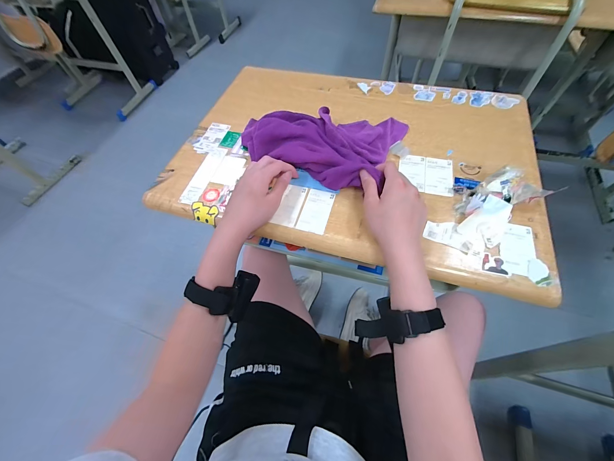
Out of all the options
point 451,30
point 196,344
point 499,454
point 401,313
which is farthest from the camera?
point 499,454

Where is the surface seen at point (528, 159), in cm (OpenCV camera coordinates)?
(35.6, -11.4, 42.8)

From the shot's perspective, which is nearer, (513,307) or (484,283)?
(484,283)

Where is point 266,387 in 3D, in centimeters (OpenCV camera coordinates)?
(-6.5, 25.3, 43.2)

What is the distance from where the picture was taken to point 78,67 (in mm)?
2055

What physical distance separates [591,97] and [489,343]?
1.75 metres

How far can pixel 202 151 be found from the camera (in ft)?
1.53

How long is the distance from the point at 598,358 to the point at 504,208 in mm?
356

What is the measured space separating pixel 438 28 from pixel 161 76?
2.14 metres

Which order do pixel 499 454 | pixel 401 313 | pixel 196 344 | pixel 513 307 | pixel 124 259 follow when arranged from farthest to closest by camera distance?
pixel 124 259 → pixel 513 307 → pixel 499 454 → pixel 196 344 → pixel 401 313

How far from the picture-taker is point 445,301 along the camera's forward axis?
611 millimetres

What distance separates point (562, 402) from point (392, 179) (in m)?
1.12

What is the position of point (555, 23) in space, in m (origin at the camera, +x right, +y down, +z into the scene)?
(0.612, -0.509, 0.657)

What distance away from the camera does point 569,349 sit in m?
0.53

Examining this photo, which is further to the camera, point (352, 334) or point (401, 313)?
point (352, 334)

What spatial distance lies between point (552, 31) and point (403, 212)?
835mm

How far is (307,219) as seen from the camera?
1.241ft

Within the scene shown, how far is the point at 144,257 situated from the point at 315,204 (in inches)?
65.36

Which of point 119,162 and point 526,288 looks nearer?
point 526,288

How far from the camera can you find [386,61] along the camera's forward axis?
40.33 inches

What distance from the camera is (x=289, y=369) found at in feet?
1.47

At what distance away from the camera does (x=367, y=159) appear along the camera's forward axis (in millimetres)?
413

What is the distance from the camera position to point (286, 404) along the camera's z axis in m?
0.40
